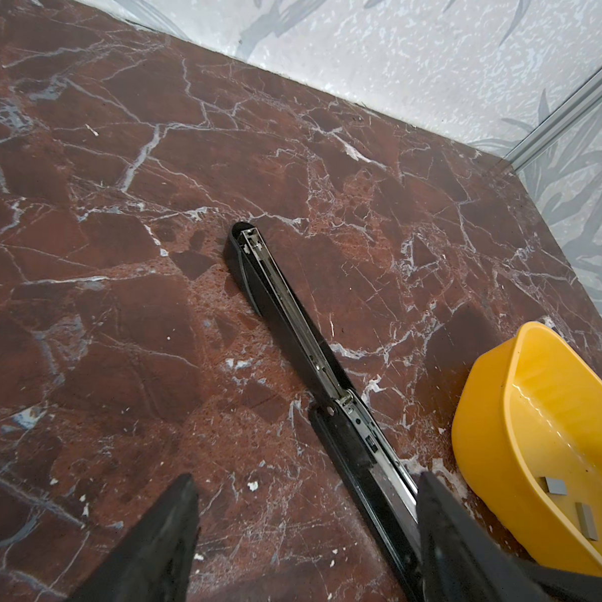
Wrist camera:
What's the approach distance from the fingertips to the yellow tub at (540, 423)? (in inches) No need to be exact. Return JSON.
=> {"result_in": 8}
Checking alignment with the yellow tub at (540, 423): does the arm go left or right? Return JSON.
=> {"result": "right"}
